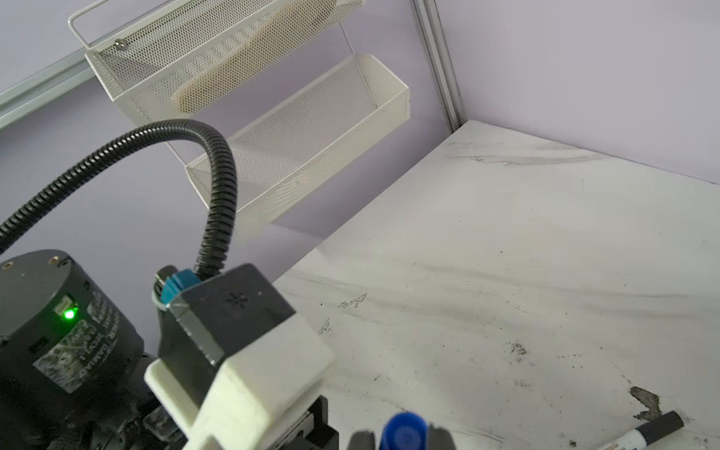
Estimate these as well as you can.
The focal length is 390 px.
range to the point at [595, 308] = 395 mm
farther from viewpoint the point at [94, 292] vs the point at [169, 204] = The point at [169, 204]
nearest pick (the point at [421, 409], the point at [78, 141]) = The point at [421, 409]
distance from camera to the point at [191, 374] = 118 mm
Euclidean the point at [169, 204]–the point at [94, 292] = 491 mm
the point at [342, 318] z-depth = 564 mm
